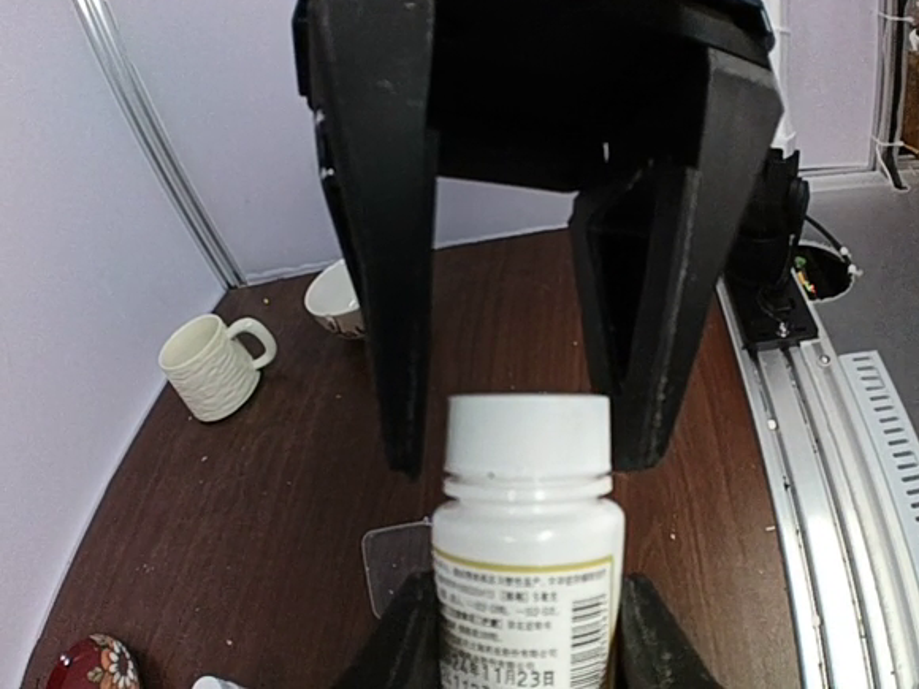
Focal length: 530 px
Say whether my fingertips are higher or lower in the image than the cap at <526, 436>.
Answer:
Lower
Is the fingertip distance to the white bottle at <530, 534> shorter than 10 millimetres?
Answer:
No
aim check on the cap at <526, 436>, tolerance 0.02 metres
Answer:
No
